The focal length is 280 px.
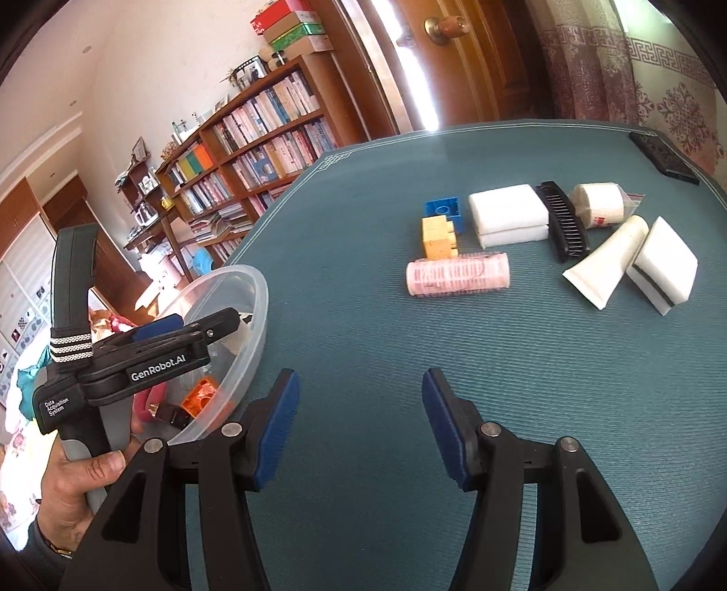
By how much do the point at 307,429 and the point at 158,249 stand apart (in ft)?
10.154

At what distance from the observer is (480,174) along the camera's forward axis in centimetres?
29.4

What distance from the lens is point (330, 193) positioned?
0.409 meters

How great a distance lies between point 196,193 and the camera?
66.07 inches

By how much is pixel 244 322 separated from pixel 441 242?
16.9cm

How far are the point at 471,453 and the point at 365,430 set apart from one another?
9.3cm

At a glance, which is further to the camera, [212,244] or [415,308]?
[212,244]

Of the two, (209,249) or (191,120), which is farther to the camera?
(209,249)

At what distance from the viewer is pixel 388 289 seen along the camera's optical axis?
220 mm

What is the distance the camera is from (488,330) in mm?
162

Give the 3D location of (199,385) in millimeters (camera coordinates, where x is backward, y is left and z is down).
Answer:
(-176, 122, 67)

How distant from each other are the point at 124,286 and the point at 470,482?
15.677ft

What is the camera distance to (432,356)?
166mm

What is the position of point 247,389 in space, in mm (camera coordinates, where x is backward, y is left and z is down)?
(-201, 92, 75)

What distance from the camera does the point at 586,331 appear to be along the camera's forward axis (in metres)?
0.130

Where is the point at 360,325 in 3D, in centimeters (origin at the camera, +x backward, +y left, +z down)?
(-20.6, 0.2, 2.2)

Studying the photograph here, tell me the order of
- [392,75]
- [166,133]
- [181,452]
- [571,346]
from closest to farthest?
[181,452] < [571,346] < [392,75] < [166,133]

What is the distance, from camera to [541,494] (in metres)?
0.056

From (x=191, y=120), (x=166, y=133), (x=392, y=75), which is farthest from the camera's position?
(x=166, y=133)

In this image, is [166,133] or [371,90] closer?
[371,90]

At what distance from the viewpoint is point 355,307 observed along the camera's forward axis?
22.0 cm

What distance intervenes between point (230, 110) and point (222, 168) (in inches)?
13.67

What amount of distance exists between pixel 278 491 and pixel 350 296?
0.158 metres
